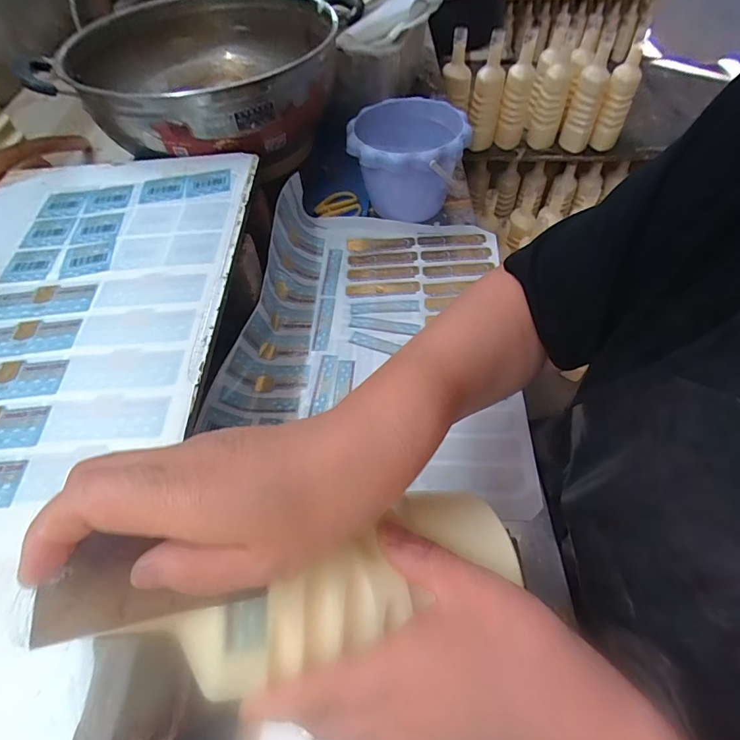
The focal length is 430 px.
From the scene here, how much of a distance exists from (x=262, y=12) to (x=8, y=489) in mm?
673

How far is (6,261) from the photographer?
1.407 ft

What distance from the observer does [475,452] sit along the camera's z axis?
1.356 ft

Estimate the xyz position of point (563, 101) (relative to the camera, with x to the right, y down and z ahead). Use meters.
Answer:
(0.533, -0.735, 1.191)

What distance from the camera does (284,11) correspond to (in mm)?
603

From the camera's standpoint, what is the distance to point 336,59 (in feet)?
2.074

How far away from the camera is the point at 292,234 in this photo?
56.1 cm

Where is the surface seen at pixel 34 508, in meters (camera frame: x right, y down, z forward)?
(-0.215, 0.089, 0.280)

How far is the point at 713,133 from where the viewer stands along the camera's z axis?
20.8cm

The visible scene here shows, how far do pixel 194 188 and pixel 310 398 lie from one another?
252mm

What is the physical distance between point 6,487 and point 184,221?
0.880ft

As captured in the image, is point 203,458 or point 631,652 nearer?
point 203,458

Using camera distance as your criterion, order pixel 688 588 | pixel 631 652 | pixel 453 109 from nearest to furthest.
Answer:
pixel 688 588
pixel 631 652
pixel 453 109

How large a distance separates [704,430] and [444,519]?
0.144 metres

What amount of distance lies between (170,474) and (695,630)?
0.259 meters

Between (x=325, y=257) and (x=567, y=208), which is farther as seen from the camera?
(x=567, y=208)

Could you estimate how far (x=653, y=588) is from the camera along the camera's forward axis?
0.744ft

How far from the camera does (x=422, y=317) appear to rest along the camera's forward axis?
516 millimetres

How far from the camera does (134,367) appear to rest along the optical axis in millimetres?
337

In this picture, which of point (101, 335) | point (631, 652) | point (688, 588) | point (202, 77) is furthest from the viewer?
point (202, 77)

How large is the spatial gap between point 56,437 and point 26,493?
0.130 feet

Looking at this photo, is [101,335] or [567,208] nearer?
[101,335]

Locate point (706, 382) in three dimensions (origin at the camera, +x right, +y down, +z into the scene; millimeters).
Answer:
(166, 6, 207)
